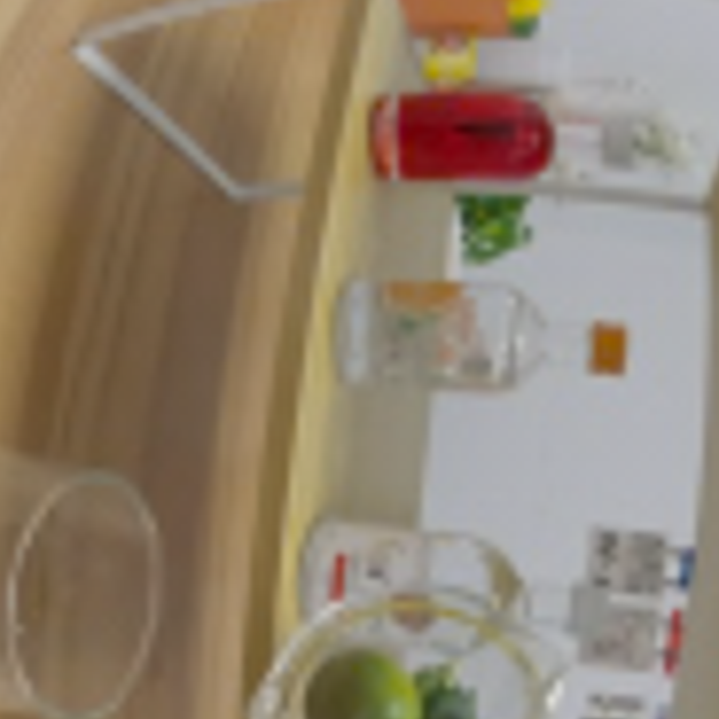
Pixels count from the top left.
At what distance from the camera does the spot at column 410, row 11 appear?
74.3 cm
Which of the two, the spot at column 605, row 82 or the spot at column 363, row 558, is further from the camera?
the spot at column 605, row 82
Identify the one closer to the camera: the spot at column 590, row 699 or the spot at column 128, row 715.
the spot at column 128, row 715
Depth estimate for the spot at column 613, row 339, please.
22.0 cm
